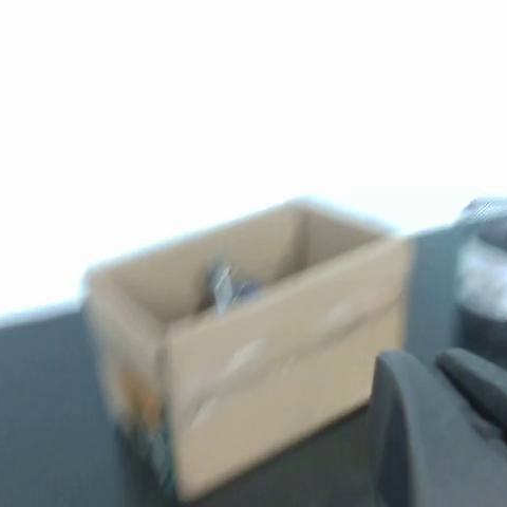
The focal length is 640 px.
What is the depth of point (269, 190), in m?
0.644
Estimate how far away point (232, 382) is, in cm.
38.0
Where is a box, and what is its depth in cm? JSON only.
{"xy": [210, 393], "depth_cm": 37.4}
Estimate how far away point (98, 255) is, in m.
0.626
